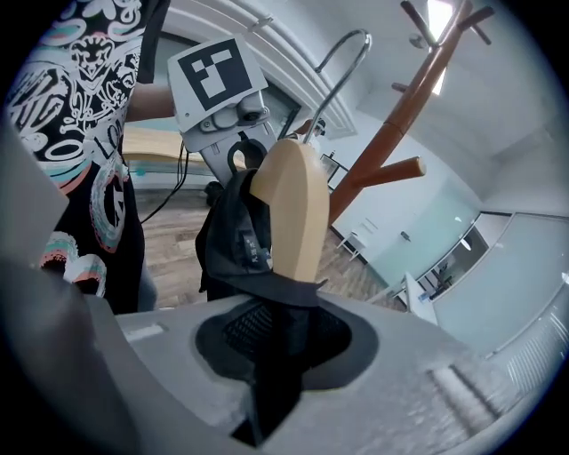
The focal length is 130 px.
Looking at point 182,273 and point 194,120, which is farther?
point 182,273

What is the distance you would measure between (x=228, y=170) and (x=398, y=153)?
10.043 feet

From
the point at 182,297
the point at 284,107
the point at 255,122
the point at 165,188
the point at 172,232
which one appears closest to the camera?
the point at 255,122

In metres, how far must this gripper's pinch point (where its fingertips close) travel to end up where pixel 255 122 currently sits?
0.178

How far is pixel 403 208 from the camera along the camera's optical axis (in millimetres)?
1998

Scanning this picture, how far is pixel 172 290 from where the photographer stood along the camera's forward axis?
2.527 feet

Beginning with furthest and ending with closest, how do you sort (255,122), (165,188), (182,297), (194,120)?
(165,188)
(182,297)
(255,122)
(194,120)

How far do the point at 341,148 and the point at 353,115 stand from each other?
2.792 feet

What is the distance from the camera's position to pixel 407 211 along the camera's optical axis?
1951 millimetres

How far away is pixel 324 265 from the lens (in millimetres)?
1927

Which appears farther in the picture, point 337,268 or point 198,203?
point 337,268

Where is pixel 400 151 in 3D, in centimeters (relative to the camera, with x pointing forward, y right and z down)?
(186.7, 211.4, -138.2)

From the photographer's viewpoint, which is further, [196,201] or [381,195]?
[381,195]

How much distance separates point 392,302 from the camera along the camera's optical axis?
203.9 cm

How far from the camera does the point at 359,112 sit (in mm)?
2176

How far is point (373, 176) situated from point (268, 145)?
136 mm

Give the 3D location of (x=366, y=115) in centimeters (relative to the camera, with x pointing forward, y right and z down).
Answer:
(210.3, 167.5, -230.5)

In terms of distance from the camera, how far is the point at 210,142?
0.394 ft

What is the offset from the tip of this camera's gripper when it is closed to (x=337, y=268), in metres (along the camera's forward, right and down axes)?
(1.905, 0.811, 0.636)

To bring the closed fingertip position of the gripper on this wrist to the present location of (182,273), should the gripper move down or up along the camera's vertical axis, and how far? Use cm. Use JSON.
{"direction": "down", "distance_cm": 33.6}

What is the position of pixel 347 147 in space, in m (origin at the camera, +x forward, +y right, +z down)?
(2.513, 1.295, -1.671)

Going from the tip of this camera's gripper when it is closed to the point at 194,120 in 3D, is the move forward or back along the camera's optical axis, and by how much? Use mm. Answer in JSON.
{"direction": "back", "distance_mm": 23}

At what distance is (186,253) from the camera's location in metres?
1.037

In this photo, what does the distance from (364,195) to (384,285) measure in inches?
74.97

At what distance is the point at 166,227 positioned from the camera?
3.545 feet

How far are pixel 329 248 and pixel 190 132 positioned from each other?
2.457 metres

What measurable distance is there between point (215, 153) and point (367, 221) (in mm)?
2866
